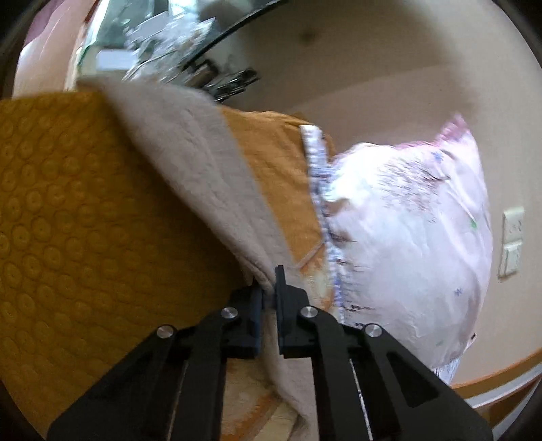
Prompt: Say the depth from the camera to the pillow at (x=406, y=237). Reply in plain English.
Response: Somewhere near 255 millimetres.

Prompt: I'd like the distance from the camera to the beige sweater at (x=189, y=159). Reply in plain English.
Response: Its depth is about 99 millimetres.

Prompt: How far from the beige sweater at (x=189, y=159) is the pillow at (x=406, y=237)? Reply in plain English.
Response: I'd say 291 millimetres.

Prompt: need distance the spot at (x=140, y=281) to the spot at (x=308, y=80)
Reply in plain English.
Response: My estimate is 1210 millimetres.

